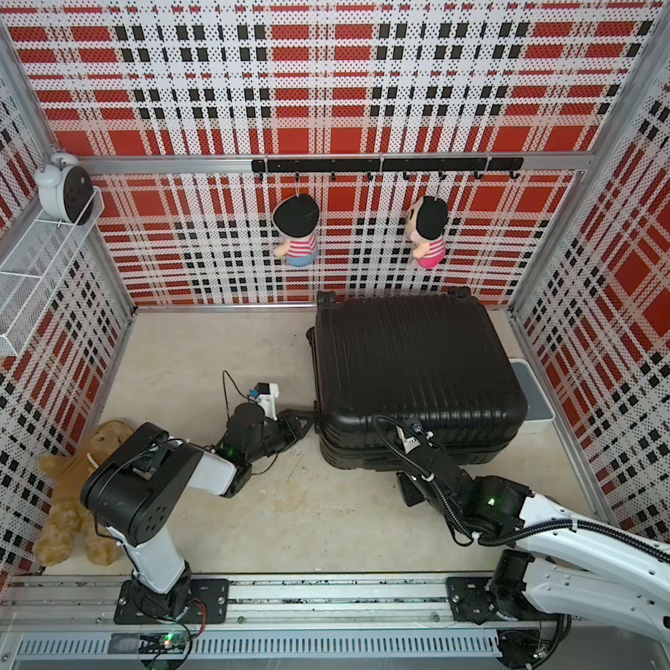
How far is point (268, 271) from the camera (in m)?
1.21
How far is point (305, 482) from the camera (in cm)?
90.1
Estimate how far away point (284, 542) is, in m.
0.82
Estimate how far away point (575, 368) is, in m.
1.02
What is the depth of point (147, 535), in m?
0.48
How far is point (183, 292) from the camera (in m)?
1.25
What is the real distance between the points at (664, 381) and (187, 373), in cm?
104.2
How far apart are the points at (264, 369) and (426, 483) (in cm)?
62.0
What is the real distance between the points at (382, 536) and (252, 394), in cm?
39.3
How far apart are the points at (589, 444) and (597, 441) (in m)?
0.03
